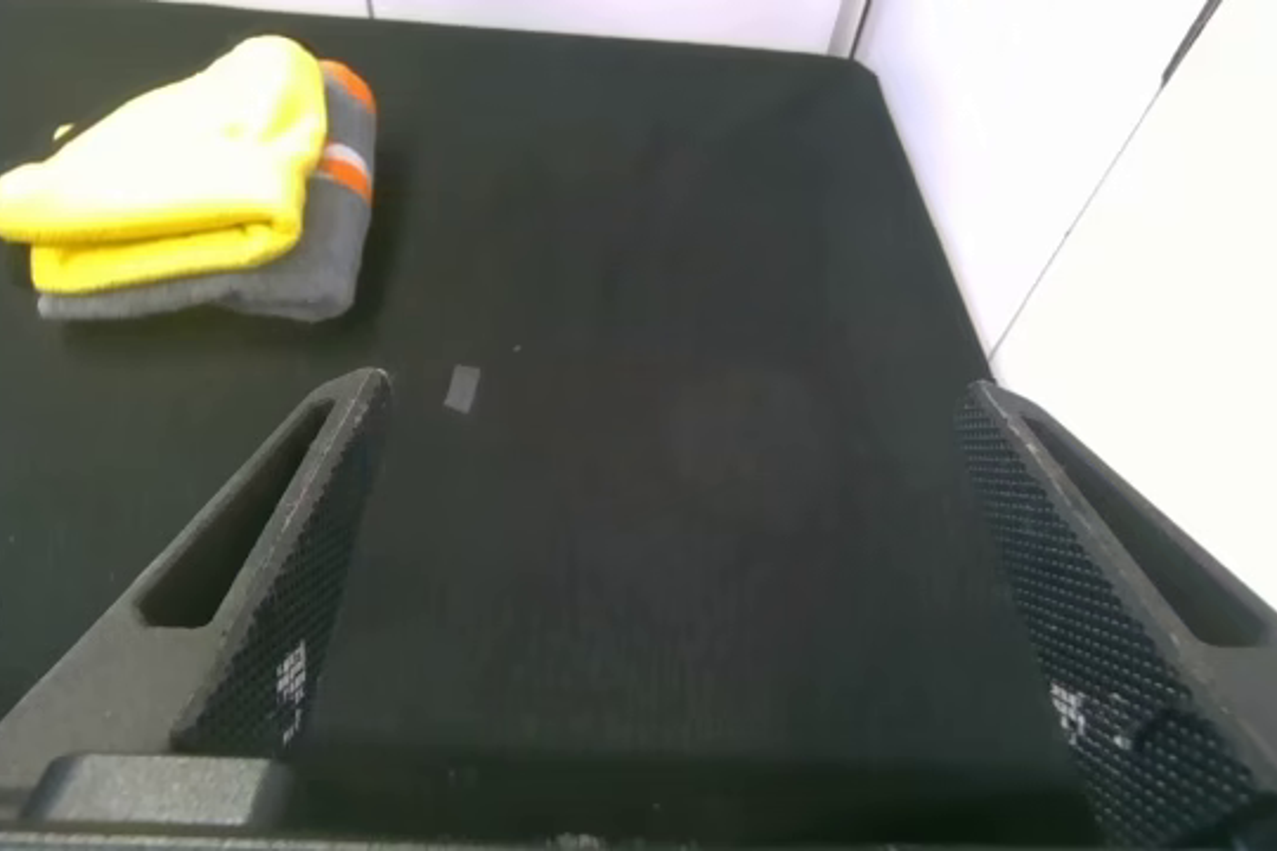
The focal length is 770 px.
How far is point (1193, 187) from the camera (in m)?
0.314
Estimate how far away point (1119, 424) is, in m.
0.354
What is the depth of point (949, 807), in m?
0.282
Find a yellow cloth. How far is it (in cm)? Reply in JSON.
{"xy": [164, 199], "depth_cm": 36.9}
